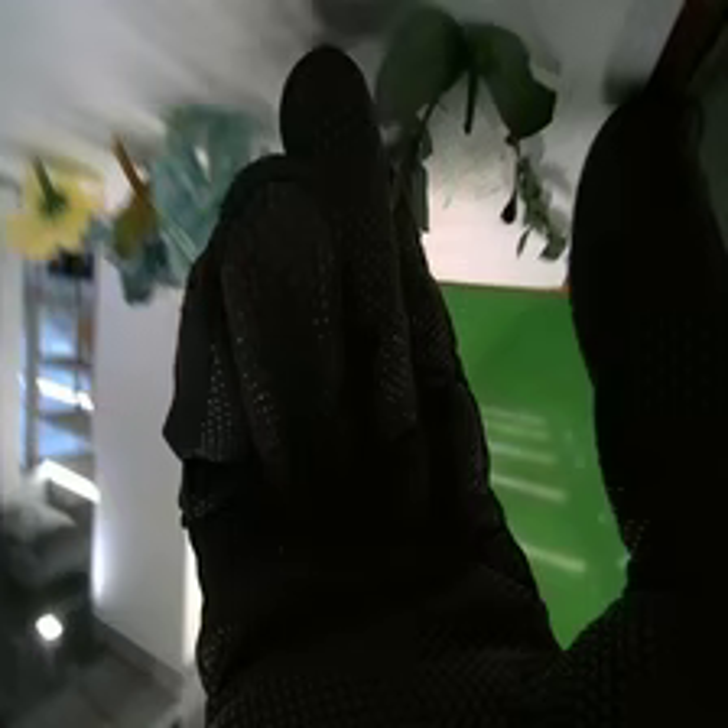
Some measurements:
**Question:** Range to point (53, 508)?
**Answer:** 4.17 meters.

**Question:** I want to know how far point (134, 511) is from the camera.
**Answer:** 3.13 meters.

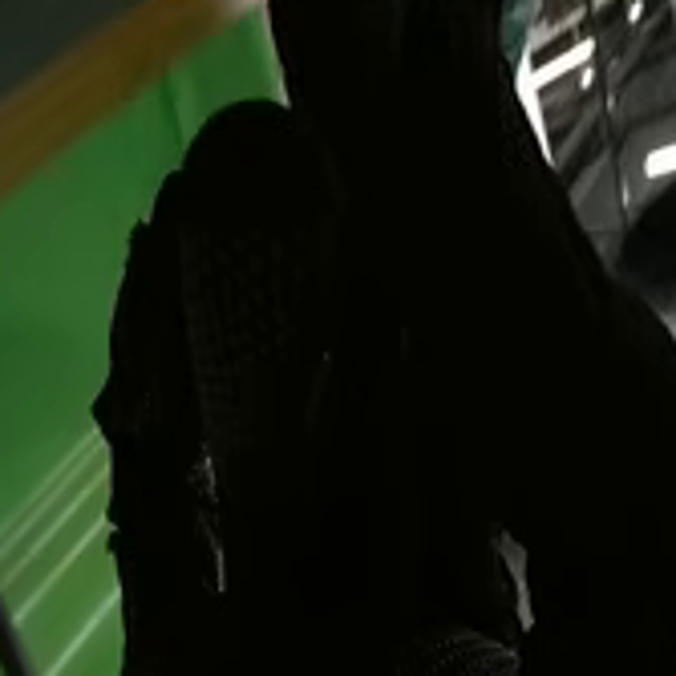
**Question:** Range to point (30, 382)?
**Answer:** 1.06 meters.

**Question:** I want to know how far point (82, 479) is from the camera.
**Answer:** 1.12 meters.

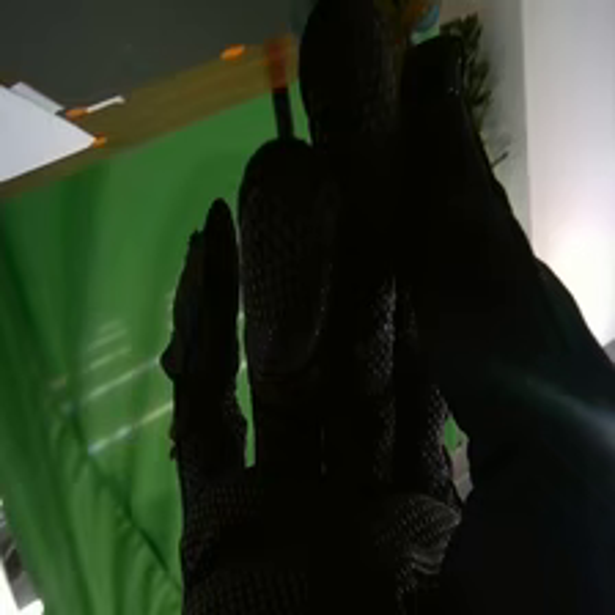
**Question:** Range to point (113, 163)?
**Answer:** 1.10 meters.

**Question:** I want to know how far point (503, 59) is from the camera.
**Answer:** 2.36 meters.

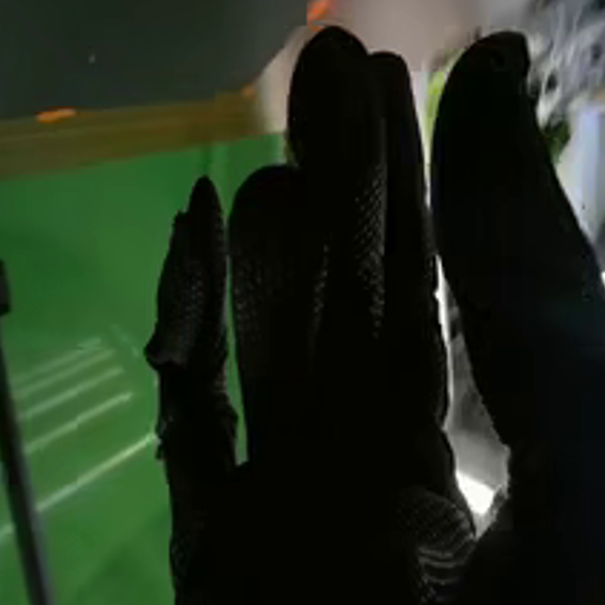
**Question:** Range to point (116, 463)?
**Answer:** 1.14 meters.

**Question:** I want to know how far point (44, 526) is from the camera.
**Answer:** 1.03 meters.

